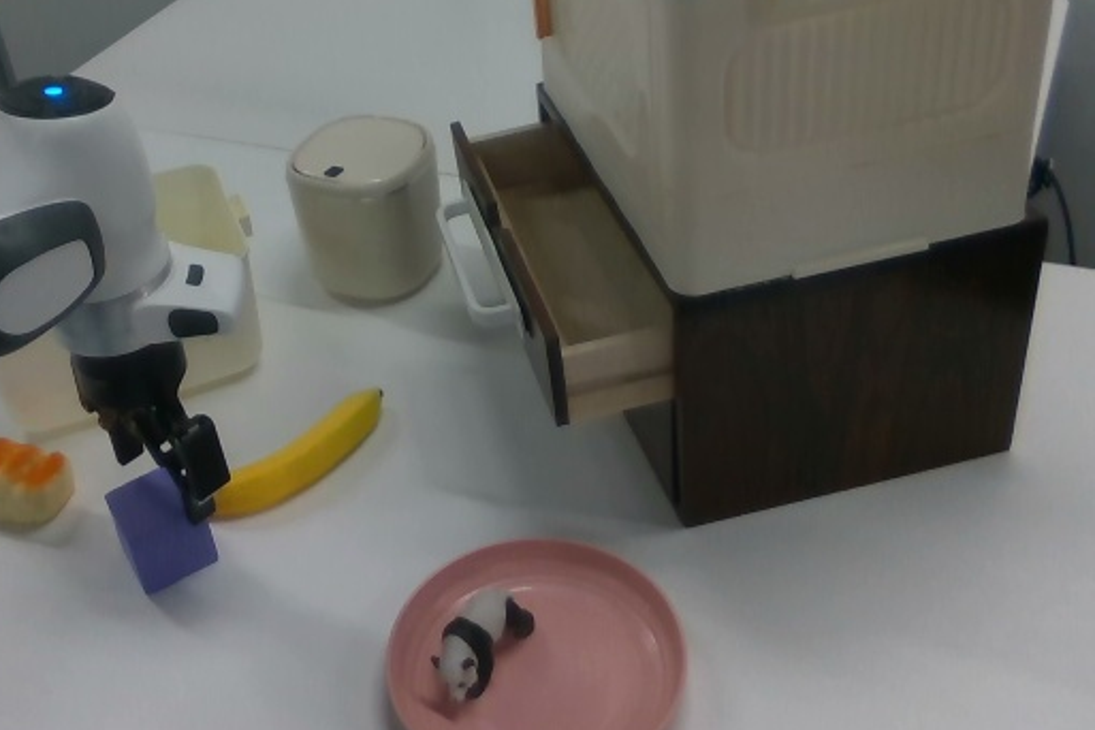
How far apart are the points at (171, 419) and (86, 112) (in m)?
0.244
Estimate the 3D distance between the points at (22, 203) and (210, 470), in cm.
27.4
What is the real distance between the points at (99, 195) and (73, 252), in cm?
4.1
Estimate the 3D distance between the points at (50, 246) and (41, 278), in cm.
2.0
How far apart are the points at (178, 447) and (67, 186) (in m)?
0.215
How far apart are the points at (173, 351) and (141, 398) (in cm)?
3.8
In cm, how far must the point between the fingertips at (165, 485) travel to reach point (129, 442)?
4.6
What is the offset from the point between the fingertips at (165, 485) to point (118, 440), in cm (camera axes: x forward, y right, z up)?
0.7, -3.7, 3.3
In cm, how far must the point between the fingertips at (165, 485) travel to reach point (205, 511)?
5.6
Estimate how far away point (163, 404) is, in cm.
89.3
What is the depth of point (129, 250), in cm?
81.4
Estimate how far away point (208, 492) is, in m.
0.906
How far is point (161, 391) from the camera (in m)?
0.886
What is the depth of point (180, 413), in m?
0.904
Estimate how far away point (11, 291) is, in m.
0.731
